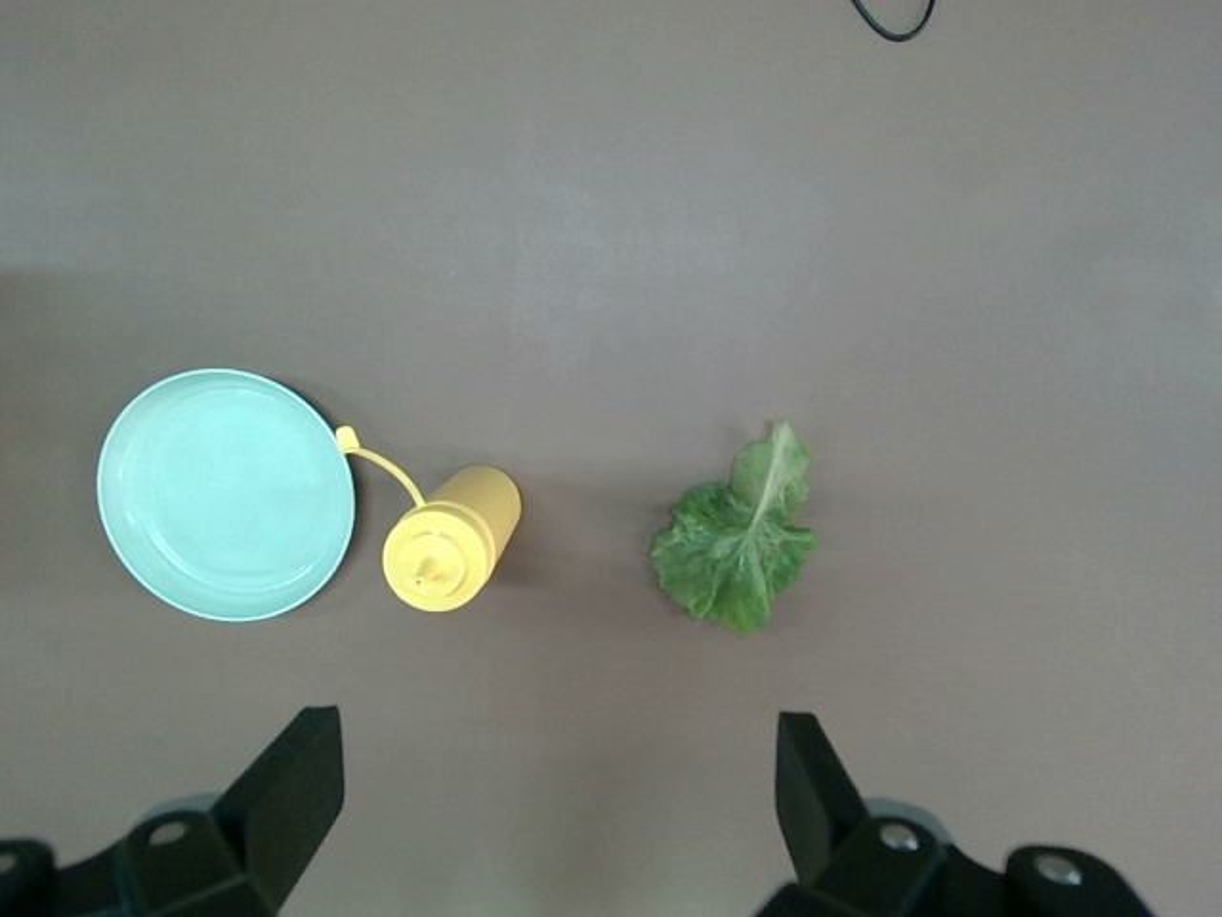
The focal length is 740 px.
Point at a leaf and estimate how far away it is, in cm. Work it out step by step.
Position in the image: (732, 549)
Edges: (683, 606), (809, 460)
Span in the image = sqrt((809 - 683)**2 + (606 - 460)**2) = 193 px
True span ~ 15.3 cm
Distance = focal length * true span / span in the image = 740 * 15.3 / 193 = 58.7 cm
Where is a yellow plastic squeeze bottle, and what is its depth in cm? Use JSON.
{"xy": [443, 549], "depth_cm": 42.2}
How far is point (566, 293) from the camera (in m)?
0.569
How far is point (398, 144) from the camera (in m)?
0.552
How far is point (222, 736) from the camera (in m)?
0.623
